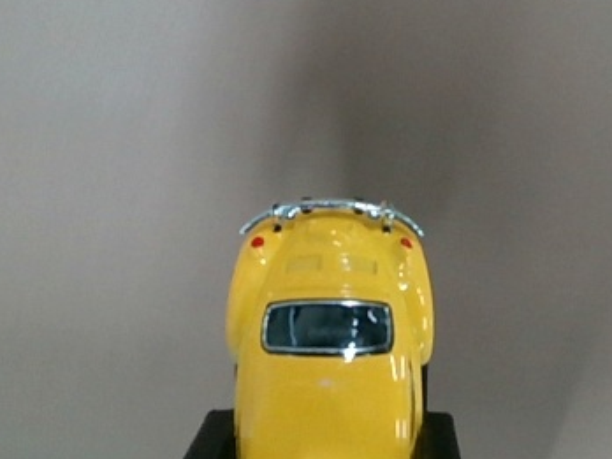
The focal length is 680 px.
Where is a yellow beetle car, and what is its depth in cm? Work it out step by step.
Location: (327, 320)
Endpoints: (236, 402), (422, 402)
Span in the image = 422 − 236 = 186 px
True span ≈ 3.8 cm
Distance = focal length × true span ÷ span in the image = 680 × 3.8 ÷ 186 = 13.9 cm
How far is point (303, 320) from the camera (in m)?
0.135
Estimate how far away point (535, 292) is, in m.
0.358
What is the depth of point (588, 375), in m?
0.381
